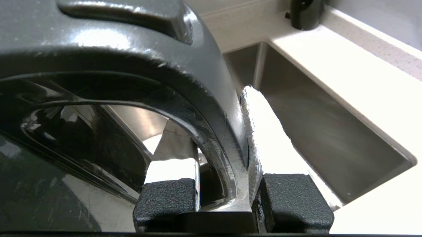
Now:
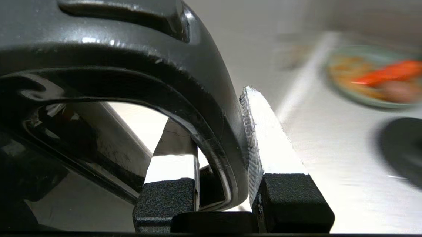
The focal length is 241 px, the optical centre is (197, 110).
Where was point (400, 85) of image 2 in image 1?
out of view
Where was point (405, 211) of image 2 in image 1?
out of view
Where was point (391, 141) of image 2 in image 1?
out of view
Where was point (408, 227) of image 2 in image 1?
out of view
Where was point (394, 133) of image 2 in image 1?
out of view
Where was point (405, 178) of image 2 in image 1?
out of view
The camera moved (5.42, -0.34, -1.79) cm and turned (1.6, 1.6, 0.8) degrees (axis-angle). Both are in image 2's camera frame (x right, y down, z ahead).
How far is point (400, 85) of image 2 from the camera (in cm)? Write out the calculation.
In image 1: out of view, so can't triangulate
Estimated depth ≈ 43.4 cm
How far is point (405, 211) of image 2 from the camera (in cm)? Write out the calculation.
In image 1: out of view, so can't triangulate
Estimated depth ≈ 34.5 cm
